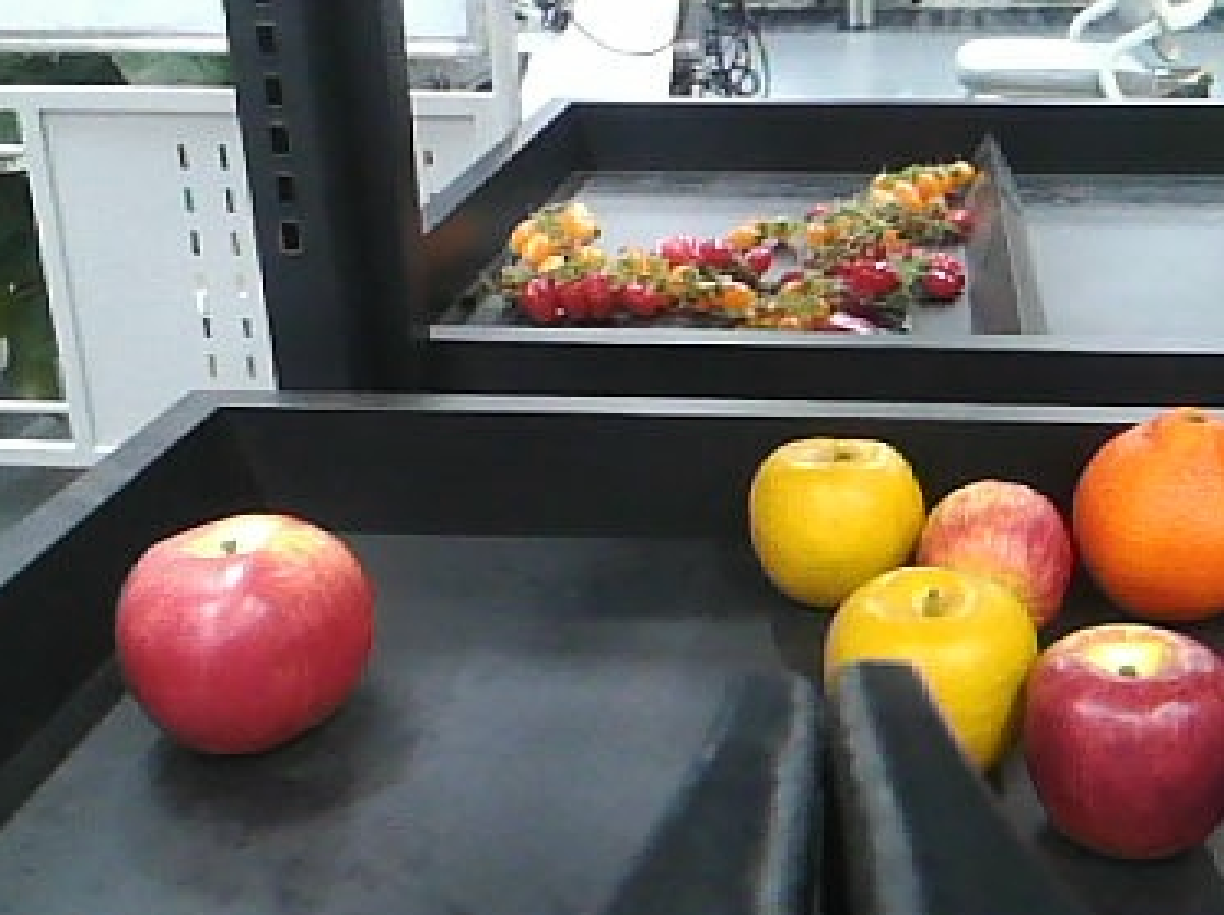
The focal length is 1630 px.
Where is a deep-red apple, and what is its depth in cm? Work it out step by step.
Pixel: (244, 611)
Opposite edges: (244, 516), (244, 752)
Size in pixels = 752 - 516 = 236 px
Actual size ≈ 9.2 cm
Depth = focal length * actual size / size in pixels = 1630 * 9.2 / 236 = 63.5 cm
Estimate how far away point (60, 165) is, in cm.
152.9
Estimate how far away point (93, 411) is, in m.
1.625
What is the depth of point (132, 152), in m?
1.523
